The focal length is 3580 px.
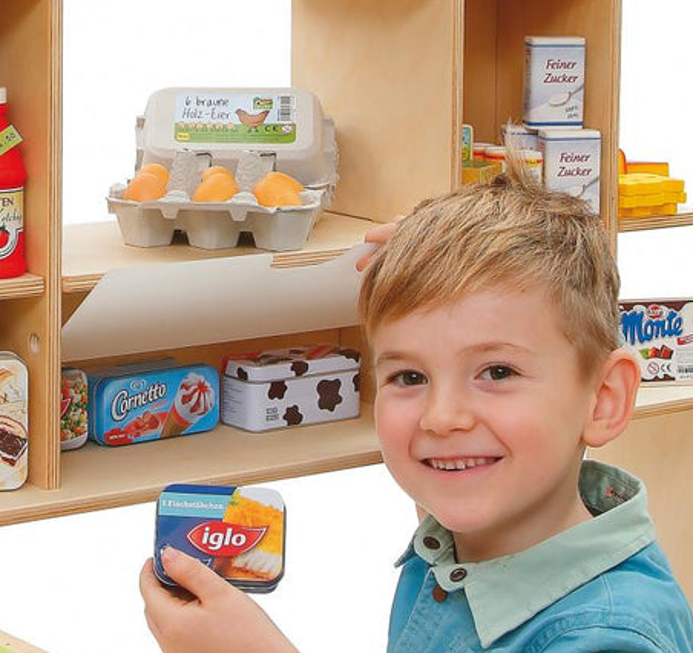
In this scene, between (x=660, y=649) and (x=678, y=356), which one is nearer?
(x=660, y=649)

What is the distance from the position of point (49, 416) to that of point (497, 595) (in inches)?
80.1

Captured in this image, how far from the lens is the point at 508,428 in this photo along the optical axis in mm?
3667

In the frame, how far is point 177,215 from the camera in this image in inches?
240

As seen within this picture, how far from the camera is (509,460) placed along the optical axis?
146 inches

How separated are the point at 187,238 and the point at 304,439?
417 mm

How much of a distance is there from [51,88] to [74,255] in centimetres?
60

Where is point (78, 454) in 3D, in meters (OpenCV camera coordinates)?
(-0.45, 0.22, 6.06)

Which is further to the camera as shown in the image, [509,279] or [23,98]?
[23,98]

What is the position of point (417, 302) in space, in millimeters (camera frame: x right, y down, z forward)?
(74, -25, 3687)

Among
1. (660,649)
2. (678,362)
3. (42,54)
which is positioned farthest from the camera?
(678,362)

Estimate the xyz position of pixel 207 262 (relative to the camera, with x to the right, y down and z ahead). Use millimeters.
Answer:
(-231, -106, 5940)

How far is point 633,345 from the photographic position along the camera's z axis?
21.9 ft

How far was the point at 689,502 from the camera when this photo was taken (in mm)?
6878

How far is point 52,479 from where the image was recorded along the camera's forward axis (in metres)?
5.70

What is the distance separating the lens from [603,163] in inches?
260

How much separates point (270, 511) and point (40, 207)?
4.51 ft

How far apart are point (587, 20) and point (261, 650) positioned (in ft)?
9.85

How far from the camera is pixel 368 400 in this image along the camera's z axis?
667cm

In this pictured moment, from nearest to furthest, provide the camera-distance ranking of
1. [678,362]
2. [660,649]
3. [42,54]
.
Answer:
1. [660,649]
2. [42,54]
3. [678,362]

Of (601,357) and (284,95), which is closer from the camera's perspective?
(601,357)

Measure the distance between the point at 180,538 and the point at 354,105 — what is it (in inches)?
98.3

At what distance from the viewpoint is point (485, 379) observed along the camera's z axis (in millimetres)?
3688
